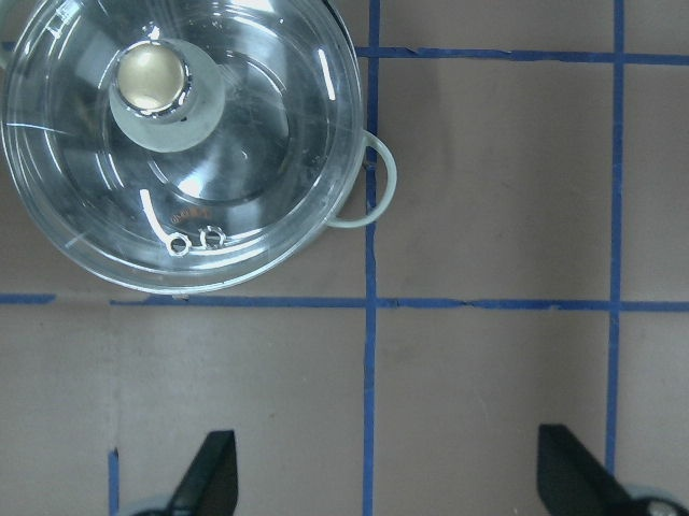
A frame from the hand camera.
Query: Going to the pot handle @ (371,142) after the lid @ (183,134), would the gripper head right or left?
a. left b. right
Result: b
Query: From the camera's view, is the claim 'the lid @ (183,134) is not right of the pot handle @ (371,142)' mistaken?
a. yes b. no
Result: b
